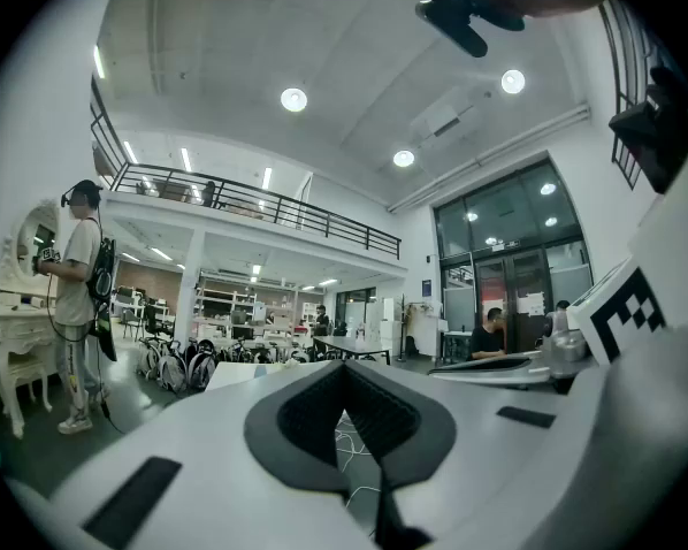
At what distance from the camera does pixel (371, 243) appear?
4.94 m
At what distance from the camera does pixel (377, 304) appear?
5.44 m
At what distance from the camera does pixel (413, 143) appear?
3.82 m
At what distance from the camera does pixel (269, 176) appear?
5.22 m
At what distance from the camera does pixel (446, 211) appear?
4.64 m
